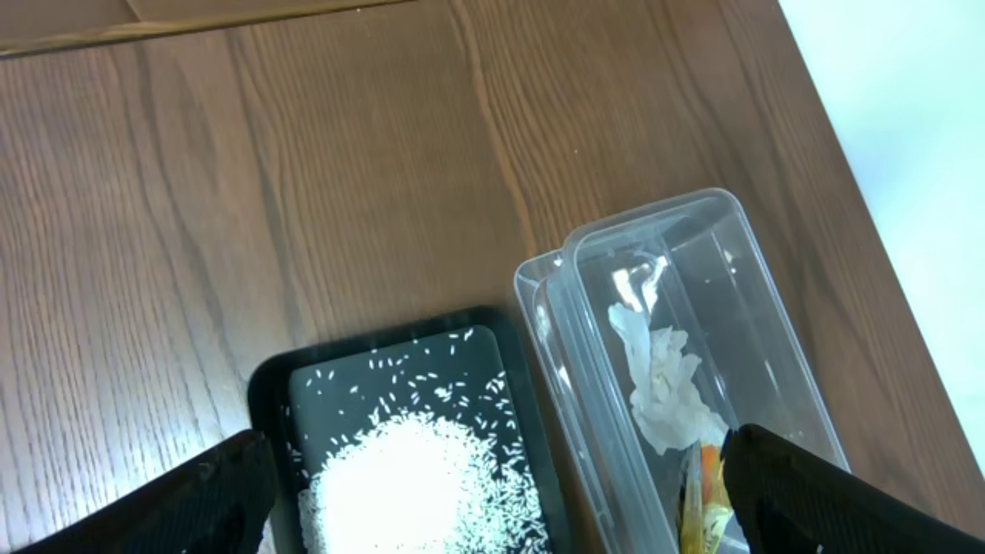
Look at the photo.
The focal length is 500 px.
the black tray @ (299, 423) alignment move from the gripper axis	left: 14.1 centimetres and down: 17.9 centimetres
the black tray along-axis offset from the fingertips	20.4 centimetres
